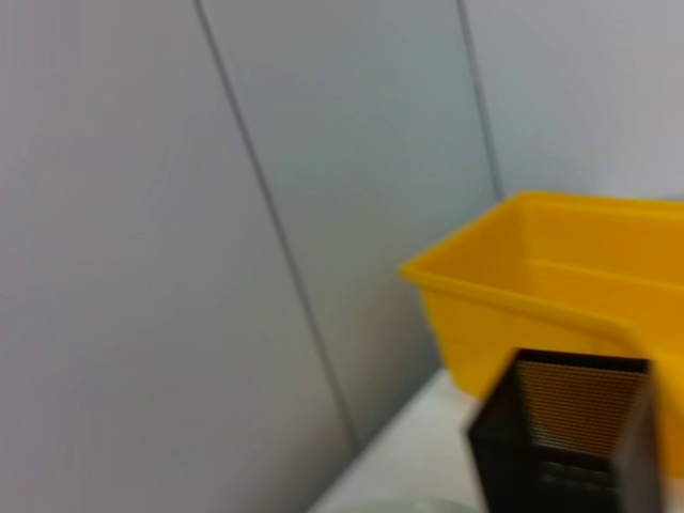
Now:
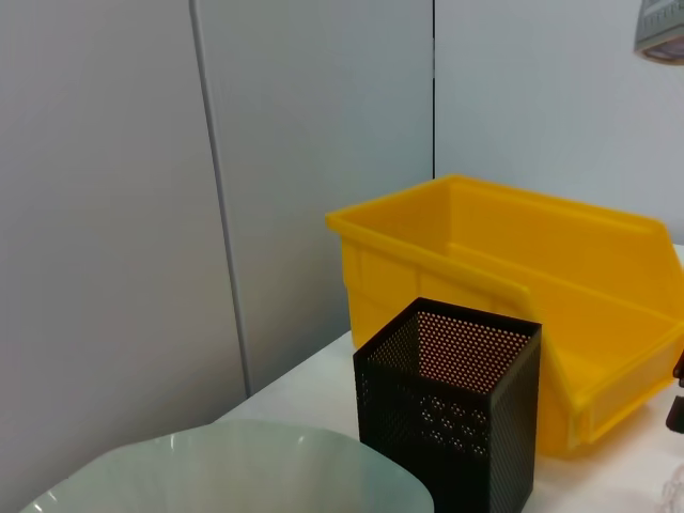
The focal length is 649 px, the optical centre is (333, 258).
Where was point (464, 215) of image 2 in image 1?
[538, 231]
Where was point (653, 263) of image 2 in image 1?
out of view
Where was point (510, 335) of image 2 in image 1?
[621, 373]
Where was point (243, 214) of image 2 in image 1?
[316, 279]
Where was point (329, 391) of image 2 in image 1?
[438, 441]
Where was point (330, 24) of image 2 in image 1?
[364, 68]
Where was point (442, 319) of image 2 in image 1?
[546, 366]
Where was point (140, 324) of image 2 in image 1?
[242, 412]
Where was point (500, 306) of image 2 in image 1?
[602, 341]
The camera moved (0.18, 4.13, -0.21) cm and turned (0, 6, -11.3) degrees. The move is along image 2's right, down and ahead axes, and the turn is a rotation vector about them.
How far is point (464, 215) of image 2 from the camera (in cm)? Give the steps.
Match in image 1: (538, 231)
Lens distortion: small
With the camera's turn undone = (538, 231) rotated by (0, -6, 11.3) degrees = (467, 265)
Parallax in y = 265 - 215 = 50 px
Pixels from centre = 265 - 258 = 7 px
Depth = (focal length * move down - pixels from centre * move ahead) / parallax = (649 * 4.13 - 7 * (-0.21)) / 50 = (2680.37 - (-1.47)) / 50 = 2681.84 / 50 = 53.6 cm
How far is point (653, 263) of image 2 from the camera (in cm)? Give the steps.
Match in image 1: out of view, so can't triangulate
Depth by eye: about 42.5 cm
